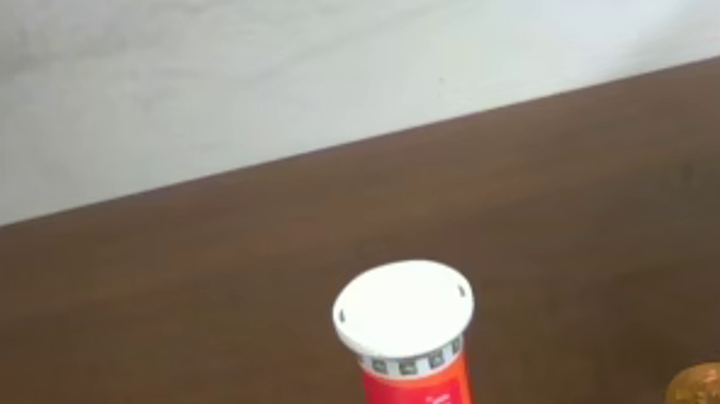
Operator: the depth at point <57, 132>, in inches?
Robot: 23.2 in
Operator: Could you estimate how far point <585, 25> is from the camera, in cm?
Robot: 61.6 cm
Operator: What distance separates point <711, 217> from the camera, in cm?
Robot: 44.4 cm
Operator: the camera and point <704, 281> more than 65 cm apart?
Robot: no
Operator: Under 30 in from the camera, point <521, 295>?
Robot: yes
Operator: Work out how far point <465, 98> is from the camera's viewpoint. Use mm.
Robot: 628 mm
